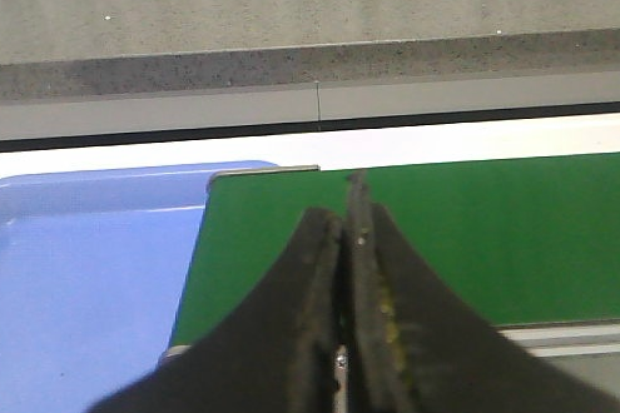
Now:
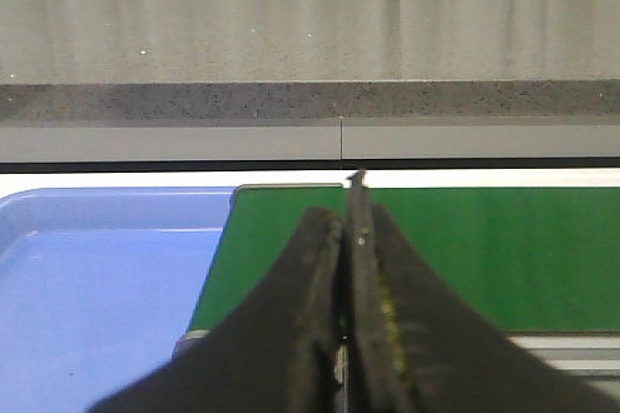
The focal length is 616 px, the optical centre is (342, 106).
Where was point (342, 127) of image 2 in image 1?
[317, 89]
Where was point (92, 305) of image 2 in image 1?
[77, 299]
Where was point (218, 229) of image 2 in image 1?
[197, 212]
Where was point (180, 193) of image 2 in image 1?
[158, 174]
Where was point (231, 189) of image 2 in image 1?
[207, 171]
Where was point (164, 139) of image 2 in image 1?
[138, 111]
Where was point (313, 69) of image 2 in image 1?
[285, 31]
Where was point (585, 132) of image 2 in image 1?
[561, 82]
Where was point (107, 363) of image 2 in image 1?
[96, 360]
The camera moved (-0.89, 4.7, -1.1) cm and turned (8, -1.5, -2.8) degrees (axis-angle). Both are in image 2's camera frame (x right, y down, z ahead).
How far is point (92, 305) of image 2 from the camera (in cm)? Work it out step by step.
Same point in image 1: (77, 299)
Lens distortion: small
Corrected for the turn = (77, 299) rotated by (-8, 1.5, 2.8) degrees = (71, 382)
Shift in y = 382 - 305 = 77 px
Pixels from centre = 382 - 106 = 276 px
Depth = (focal length * move down - pixels from centre * move ahead) / shift = (616 * 4.7 - 276 * (-1.1)) / 77 = (2895.2 - (-303.6)) / 77 = 3198.8 / 77 = 41.5 cm
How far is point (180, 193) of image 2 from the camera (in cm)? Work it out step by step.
Same point in image 1: (158, 174)
Lens distortion: small
Corrected for the turn = (158, 174) rotated by (-8, 1.5, 2.8) degrees = (166, 253)
Shift in y = 253 - 193 = 60 px
Pixels from centre = 253 - 106 = 147 px
Depth = (focal length * move down - pixels from centre * move ahead) / shift = (616 * 4.7 - 147 * (-1.1)) / 60 = (2895.2 - (-161.7)) / 60 = 3056.9 / 60 = 50.9 cm
